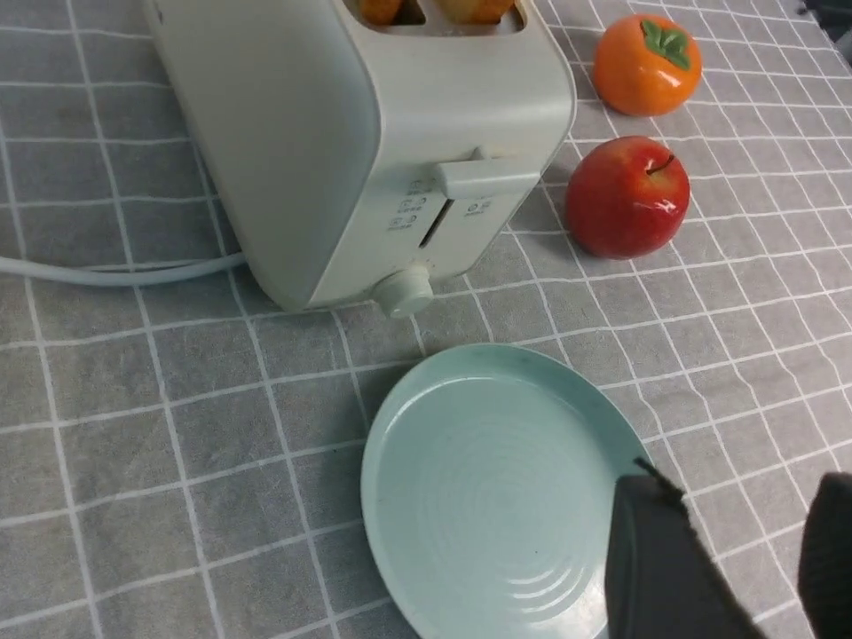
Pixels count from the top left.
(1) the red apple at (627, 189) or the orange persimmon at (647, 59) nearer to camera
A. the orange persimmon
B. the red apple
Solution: B
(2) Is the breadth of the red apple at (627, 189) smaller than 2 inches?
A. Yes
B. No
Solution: B
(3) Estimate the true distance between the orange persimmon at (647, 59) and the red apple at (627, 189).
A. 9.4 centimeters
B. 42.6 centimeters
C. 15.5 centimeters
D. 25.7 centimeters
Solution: C
